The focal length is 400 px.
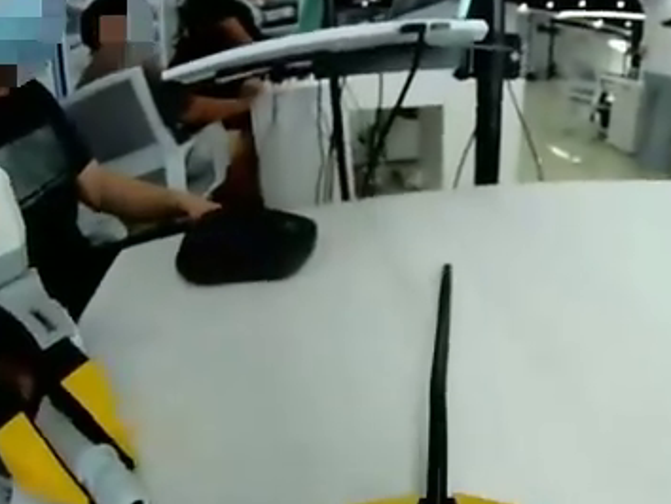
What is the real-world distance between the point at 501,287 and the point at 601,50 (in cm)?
547.7

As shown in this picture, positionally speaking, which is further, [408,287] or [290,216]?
[290,216]

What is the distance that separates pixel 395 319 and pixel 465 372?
5.0cm

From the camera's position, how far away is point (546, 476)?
11.0cm

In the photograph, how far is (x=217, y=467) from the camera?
13.4cm

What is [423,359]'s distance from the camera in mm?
172

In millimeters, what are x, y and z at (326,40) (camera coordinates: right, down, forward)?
(-14, -171, 294)

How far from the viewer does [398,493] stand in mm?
117

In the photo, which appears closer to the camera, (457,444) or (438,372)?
(457,444)

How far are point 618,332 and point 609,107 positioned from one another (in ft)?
13.245

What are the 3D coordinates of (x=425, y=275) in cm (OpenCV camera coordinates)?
(5.3, 1.4, 23.2)

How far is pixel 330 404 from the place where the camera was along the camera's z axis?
0.157 metres

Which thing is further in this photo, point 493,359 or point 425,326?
point 425,326

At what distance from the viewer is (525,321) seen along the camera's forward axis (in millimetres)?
186

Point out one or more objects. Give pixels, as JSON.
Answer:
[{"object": "cable", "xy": [438, 372]}]

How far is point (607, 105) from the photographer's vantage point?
306.9 cm

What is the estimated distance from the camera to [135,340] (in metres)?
0.212

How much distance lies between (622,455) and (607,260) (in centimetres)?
15.9
